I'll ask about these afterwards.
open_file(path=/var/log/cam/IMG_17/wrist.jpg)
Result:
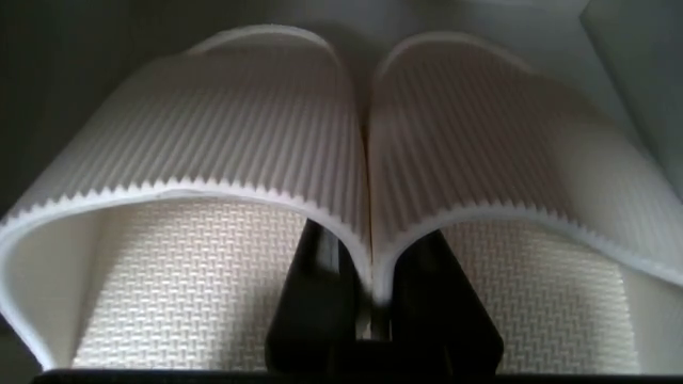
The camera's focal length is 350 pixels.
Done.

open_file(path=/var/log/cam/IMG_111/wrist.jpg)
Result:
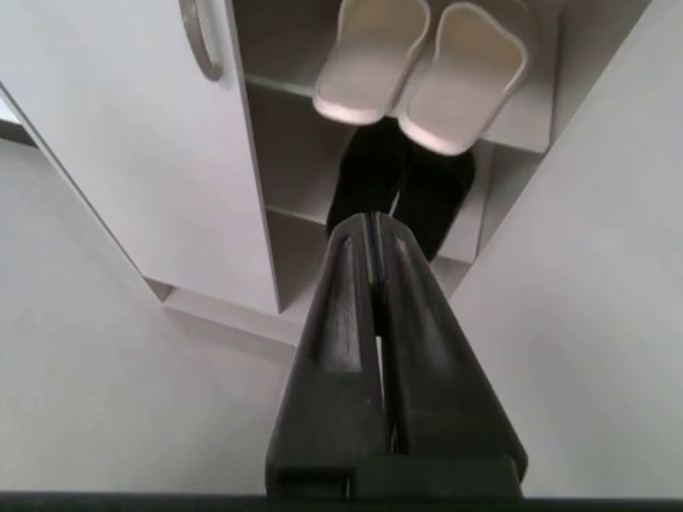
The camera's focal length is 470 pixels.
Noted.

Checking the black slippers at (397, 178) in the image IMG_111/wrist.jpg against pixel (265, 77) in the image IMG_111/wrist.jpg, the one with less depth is pixel (265, 77) in the image IMG_111/wrist.jpg.
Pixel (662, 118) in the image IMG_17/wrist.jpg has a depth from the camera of 215 mm.
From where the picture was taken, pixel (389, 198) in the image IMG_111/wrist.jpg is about 617 mm away.
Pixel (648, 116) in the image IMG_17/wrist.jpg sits 225 mm from the camera.
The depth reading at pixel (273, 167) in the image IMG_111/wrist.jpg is 683 mm.
